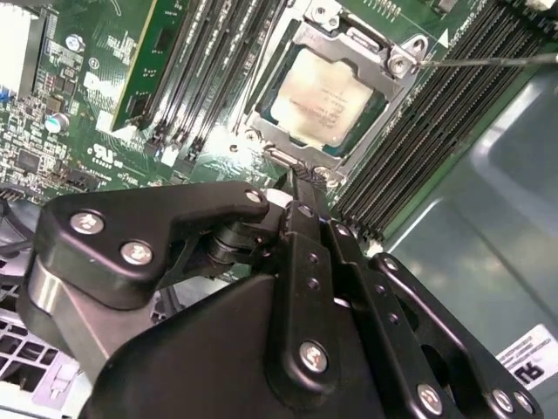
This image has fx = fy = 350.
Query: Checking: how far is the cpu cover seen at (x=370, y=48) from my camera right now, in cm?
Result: About 16.3 cm.
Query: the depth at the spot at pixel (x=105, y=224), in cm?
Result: About 7.0 cm.
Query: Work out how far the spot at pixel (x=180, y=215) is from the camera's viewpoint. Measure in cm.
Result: About 8.6 cm.
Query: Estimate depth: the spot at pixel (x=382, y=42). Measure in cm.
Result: About 16.6 cm.
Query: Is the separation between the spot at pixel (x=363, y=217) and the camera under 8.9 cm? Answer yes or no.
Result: No.
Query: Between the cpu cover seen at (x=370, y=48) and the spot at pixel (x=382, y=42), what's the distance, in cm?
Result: About 0.8 cm.
